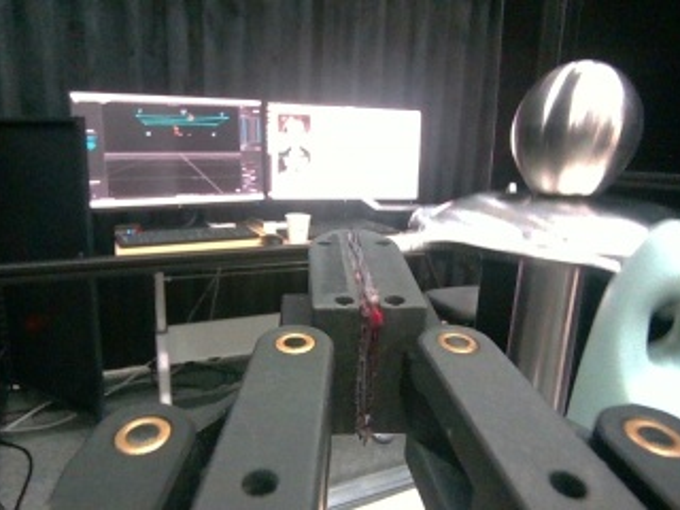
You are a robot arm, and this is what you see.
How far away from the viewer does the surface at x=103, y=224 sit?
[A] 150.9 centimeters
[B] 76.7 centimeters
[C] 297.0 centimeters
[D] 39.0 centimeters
A
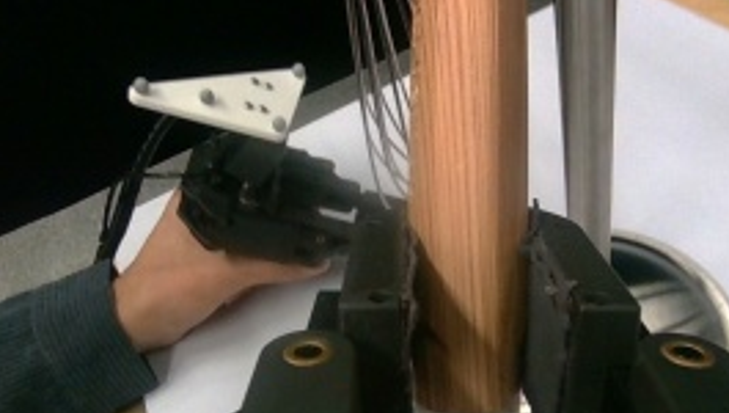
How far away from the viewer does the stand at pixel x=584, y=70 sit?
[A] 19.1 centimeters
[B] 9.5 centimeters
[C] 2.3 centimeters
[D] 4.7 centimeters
A
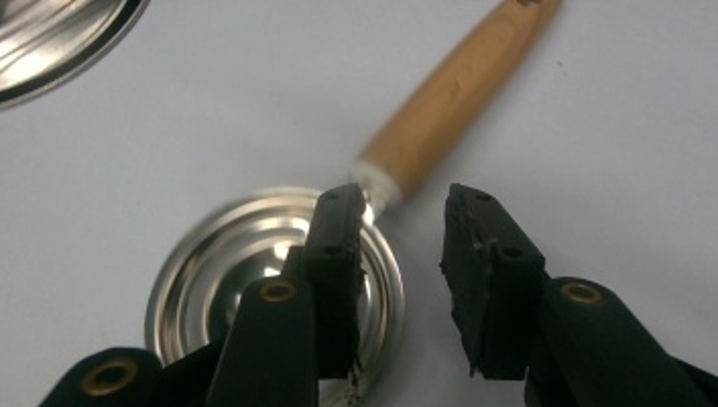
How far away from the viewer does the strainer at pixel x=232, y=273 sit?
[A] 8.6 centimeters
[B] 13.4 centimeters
B
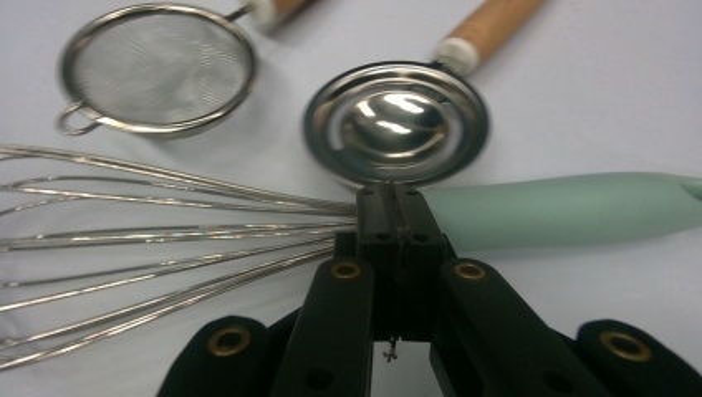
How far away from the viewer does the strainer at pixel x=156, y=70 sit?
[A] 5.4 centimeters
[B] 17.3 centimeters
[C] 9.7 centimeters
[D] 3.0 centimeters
B
